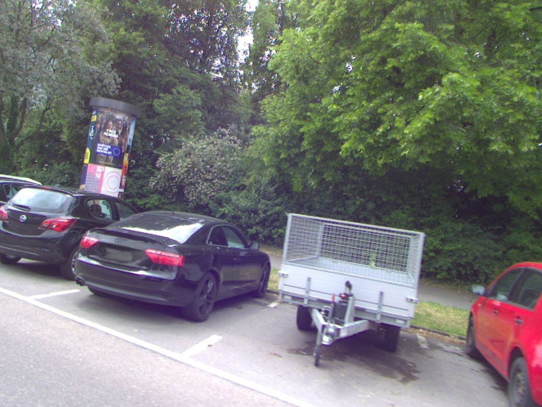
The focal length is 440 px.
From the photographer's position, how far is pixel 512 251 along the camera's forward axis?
1289cm

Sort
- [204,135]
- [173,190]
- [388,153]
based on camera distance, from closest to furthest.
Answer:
[388,153], [173,190], [204,135]

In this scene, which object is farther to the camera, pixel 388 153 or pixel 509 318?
pixel 388 153

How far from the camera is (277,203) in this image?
53.4 ft

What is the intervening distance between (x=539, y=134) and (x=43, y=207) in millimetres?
12441

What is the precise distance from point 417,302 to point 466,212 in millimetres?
11573

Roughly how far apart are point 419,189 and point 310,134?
13.1 ft

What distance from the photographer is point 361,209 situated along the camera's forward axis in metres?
14.5

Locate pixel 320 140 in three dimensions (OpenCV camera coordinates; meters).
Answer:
(1.54, -1.92, 14.06)

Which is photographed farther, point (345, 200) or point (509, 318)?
point (345, 200)

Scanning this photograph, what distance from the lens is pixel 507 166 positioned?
11.5 metres

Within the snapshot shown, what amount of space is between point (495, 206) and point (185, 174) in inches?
433

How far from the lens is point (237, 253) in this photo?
7004 mm

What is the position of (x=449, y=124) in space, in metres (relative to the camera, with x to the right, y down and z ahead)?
(4.42, -1.89, 11.41)

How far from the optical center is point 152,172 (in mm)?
19894

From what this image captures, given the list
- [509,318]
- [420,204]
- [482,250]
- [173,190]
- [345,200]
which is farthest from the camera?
[173,190]

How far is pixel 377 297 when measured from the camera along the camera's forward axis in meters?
5.11

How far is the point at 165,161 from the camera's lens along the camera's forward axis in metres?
17.9

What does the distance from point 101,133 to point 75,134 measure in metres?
7.18

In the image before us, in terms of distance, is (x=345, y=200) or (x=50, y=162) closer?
(x=345, y=200)

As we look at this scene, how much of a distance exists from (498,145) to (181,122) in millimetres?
12657

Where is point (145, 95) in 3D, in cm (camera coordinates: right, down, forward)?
(-595, -489, 2036)

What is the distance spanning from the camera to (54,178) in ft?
69.9
